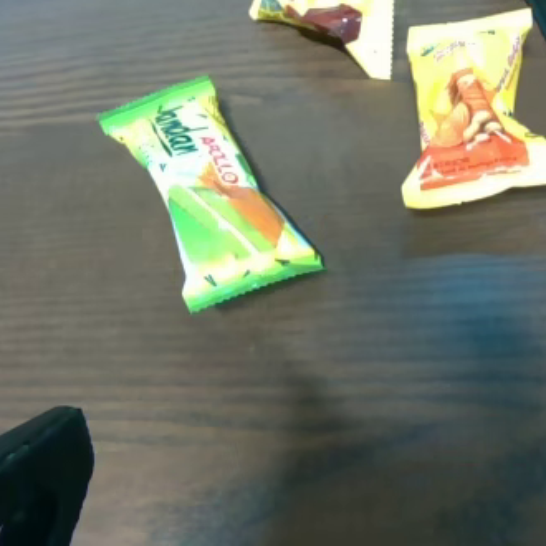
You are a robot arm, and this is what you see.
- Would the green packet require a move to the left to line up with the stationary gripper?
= no
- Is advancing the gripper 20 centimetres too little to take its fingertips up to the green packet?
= no
